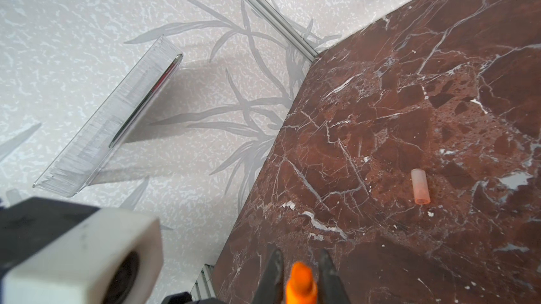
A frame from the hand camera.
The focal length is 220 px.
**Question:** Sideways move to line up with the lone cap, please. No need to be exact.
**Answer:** My estimate is 0.14 m to the right.

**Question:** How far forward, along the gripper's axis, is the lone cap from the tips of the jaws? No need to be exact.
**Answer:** About 0.13 m, forward only.

